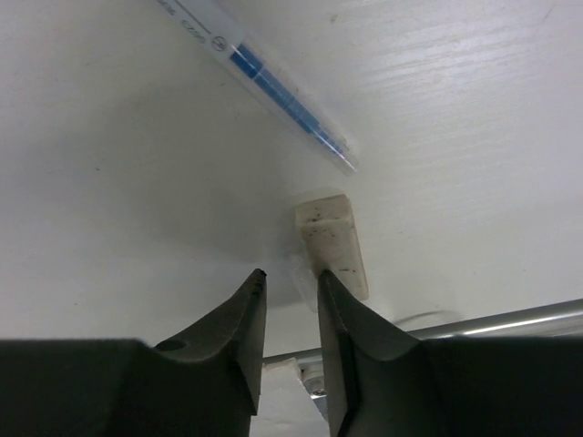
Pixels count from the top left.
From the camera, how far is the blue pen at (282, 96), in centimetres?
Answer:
The camera is 10.1 cm from the blue pen at (282, 96).
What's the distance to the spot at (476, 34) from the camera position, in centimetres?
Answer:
About 9.6 cm from the camera.
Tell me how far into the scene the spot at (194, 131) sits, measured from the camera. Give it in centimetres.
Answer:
The depth is 11.2 cm.
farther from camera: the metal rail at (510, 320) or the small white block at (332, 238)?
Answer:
That would be the metal rail.
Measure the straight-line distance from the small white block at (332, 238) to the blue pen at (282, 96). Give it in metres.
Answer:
About 0.054 m apart.
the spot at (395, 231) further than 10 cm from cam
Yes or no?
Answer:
Yes
